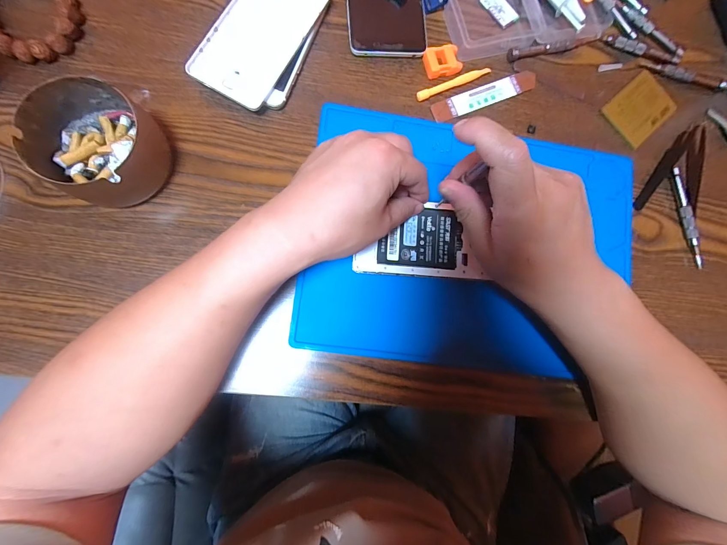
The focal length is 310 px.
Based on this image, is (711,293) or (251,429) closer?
(711,293)

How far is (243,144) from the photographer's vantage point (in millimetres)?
288

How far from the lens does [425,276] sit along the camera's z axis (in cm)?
28.4

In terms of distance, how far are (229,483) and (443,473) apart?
31.9cm

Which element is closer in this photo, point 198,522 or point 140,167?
point 140,167

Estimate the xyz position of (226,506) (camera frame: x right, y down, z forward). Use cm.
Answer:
(-19.6, 33.4, 44.5)

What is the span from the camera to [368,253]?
277 mm

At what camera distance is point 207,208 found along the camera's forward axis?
277 millimetres

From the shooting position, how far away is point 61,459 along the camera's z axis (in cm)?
18.3

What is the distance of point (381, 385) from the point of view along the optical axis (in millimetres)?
277

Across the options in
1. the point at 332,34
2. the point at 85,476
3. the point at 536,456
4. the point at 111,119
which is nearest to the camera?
the point at 85,476

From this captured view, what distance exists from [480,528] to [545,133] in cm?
53.7

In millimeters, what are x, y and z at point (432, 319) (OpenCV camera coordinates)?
(63, 43, 284)

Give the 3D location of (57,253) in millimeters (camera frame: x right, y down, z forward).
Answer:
(-256, -16, 260)

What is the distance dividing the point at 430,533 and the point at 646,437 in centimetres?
21.9

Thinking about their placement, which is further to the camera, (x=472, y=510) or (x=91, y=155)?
(x=472, y=510)

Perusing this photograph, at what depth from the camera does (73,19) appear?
0.27 meters

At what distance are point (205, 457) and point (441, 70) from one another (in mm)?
619

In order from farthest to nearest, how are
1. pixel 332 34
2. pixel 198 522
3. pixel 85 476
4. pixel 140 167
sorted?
pixel 198 522, pixel 332 34, pixel 140 167, pixel 85 476

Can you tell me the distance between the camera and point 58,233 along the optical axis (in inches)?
10.36

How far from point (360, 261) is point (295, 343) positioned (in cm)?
9.1

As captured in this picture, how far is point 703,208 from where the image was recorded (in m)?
0.35

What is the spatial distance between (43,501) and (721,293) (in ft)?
1.94
